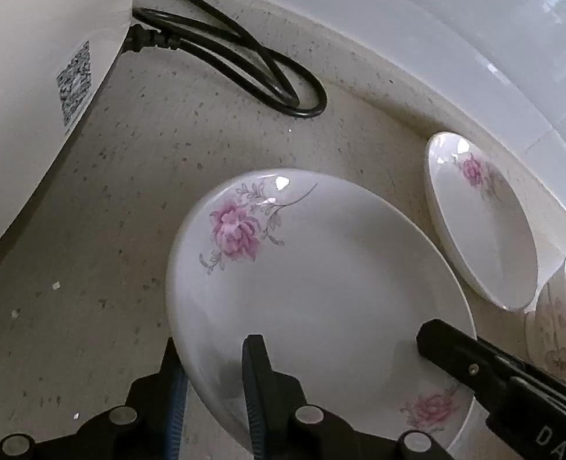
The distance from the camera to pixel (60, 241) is 122 mm.
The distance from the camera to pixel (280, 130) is 194 mm.
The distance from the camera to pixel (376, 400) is 132 mm.
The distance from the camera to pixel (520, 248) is 253 mm.
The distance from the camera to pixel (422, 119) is 258 mm.
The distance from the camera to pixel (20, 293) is 107 mm.
